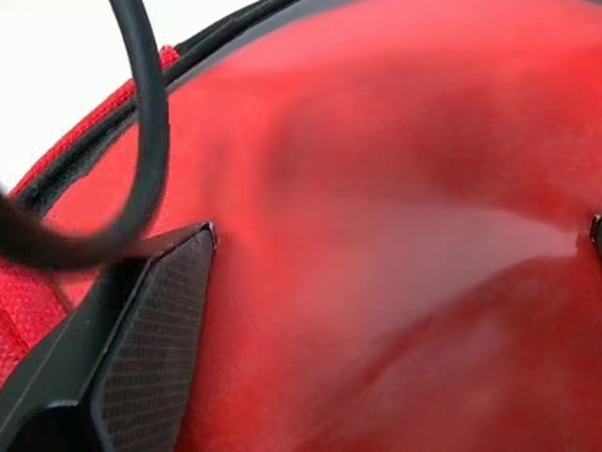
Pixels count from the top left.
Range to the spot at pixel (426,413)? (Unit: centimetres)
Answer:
~8.9 cm
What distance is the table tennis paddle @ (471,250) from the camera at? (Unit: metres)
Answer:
~0.100 m
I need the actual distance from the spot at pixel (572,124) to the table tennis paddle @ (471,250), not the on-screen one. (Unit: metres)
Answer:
~0.035 m
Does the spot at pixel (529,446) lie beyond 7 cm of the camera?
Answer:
yep
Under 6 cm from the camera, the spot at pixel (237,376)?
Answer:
nope
